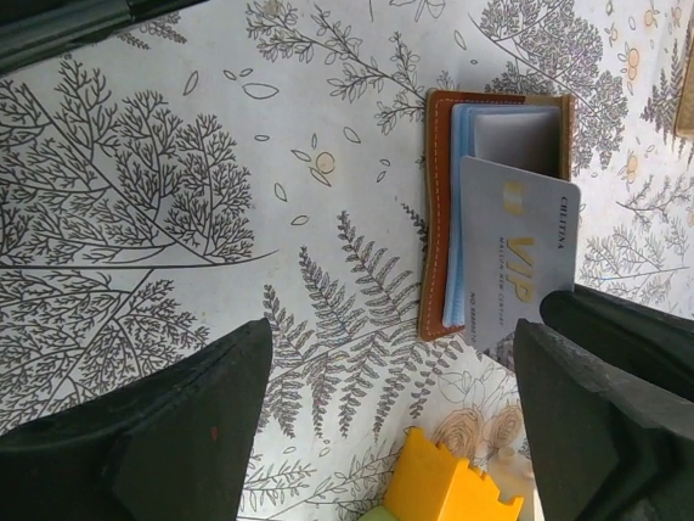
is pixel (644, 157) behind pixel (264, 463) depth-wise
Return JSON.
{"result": true}
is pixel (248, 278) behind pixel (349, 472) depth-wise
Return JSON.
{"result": false}
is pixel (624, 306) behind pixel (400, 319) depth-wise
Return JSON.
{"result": false}
